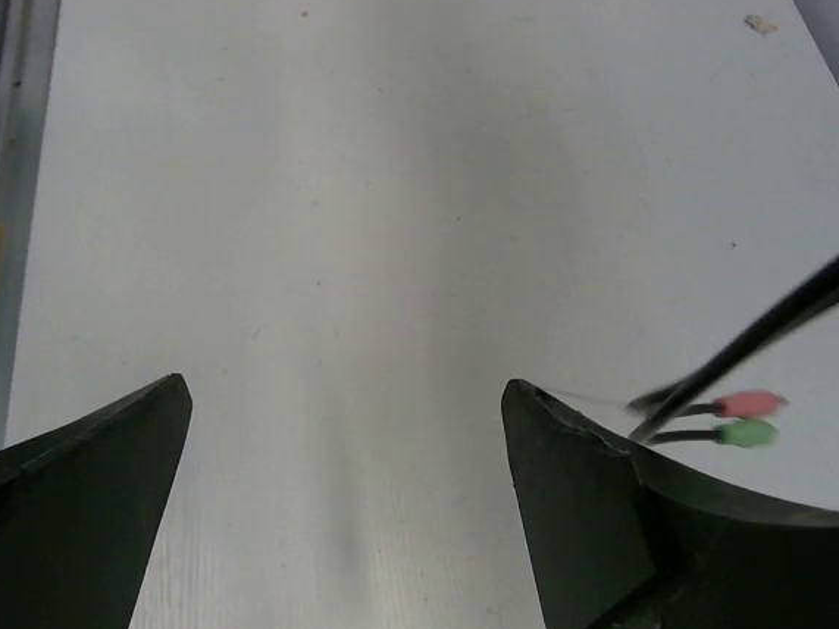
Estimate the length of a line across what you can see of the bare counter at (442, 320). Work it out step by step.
Actual size ≈ 52.4 cm
Edge pixels: (21, 320), (750, 320)
Size in pixels = 750 − 21 = 729 px
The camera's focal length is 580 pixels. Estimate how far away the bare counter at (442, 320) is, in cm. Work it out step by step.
Depth = focal length × actual size ÷ size in pixels = 580 × 52.4 ÷ 729 = 41.7 cm
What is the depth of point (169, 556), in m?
0.334
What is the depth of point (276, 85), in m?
0.479
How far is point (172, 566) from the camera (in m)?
0.332
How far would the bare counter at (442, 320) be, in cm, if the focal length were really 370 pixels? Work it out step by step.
Depth = focal length × actual size ÷ size in pixels = 370 × 52.4 ÷ 729 = 26.6 cm
